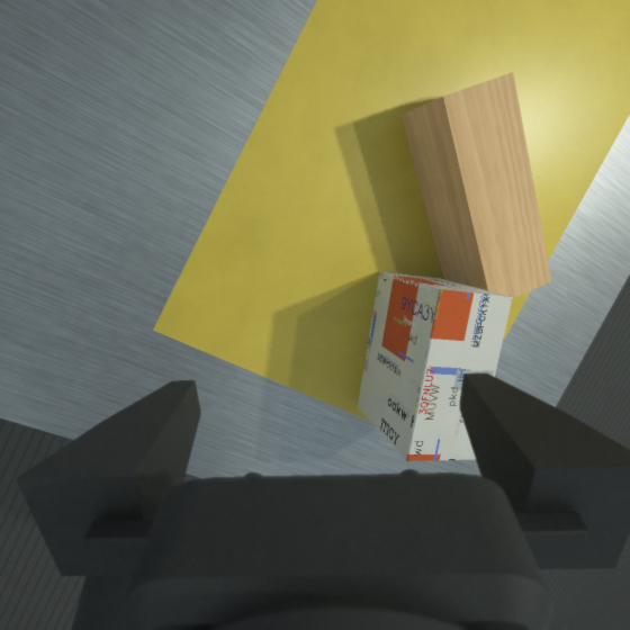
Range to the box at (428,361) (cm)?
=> That's 28.6 cm.
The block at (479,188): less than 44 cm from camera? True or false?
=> True.
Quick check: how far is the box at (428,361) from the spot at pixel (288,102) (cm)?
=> About 20.1 cm.
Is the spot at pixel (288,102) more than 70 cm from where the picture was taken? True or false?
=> False.
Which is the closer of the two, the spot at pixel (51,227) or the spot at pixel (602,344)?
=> It's the spot at pixel (51,227).
